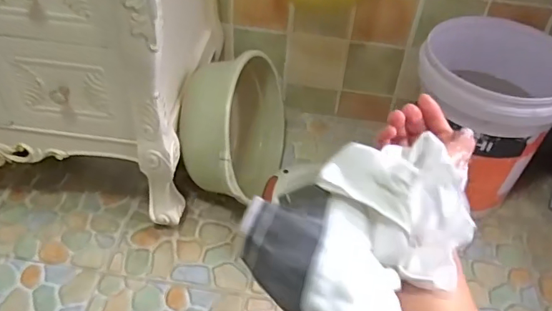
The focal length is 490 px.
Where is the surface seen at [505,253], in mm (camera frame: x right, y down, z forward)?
(504, 215, 1071)

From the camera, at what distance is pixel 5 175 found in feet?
3.769

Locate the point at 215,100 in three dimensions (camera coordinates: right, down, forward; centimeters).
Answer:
(-11.6, -10.5, 93.6)

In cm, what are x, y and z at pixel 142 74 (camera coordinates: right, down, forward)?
(-21.6, -13.0, 78.5)

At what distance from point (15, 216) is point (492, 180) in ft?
3.423

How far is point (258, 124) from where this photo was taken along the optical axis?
1239mm

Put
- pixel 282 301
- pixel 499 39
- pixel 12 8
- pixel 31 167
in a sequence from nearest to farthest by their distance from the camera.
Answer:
pixel 282 301
pixel 12 8
pixel 499 39
pixel 31 167

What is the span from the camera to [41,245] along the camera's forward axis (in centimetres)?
101.8

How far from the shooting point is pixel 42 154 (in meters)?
0.968

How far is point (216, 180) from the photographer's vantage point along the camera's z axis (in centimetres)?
94.4

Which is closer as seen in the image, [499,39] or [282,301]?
[282,301]

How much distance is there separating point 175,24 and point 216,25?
0.598 feet

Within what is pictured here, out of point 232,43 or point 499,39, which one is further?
point 232,43

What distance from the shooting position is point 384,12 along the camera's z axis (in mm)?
1161

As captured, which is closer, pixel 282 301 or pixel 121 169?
pixel 282 301

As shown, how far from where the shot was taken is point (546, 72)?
41.86 inches

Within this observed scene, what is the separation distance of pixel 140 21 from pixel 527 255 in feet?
3.074

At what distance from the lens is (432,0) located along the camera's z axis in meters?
1.124

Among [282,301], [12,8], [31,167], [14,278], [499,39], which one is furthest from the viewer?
[31,167]

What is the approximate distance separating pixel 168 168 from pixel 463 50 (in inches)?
26.97

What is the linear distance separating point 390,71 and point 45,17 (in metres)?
0.826

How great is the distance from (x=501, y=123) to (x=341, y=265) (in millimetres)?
786

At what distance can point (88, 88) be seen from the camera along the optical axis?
2.804 ft
